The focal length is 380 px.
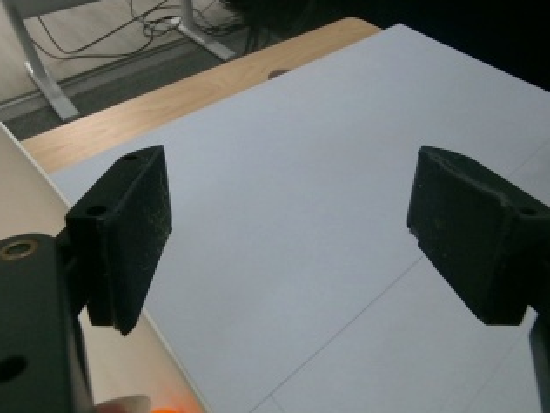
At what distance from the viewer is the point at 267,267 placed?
1.053 ft

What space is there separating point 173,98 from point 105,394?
384 millimetres

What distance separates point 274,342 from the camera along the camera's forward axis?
10.99 inches

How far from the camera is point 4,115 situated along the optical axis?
58.40 inches

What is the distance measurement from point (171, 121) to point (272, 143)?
0.146 meters

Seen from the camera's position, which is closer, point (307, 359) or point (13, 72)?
point (307, 359)

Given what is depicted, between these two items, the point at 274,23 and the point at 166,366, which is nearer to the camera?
the point at 166,366

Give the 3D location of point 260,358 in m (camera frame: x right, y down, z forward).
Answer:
(-0.011, 0.109, 0.271)

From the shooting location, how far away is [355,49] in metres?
0.587

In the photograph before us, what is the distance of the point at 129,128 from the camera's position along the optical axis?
465mm

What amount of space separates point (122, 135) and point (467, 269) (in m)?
0.445

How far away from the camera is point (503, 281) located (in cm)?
8.2

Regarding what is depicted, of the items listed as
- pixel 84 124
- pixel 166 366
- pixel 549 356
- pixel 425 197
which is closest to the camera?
pixel 549 356

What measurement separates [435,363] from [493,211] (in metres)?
0.237

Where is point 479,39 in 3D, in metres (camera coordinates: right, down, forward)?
(0.599, -0.490, 1.111)

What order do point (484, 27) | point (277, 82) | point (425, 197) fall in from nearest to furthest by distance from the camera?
point (425, 197)
point (277, 82)
point (484, 27)

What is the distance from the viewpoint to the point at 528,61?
0.994m

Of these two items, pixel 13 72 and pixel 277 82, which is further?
pixel 13 72

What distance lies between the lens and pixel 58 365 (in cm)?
4.9

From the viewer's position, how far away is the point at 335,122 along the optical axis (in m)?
0.460

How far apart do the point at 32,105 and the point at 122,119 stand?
54.46 inches

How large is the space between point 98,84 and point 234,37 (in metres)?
0.777

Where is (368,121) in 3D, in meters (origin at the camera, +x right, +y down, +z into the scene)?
(0.115, -0.106, 0.468)
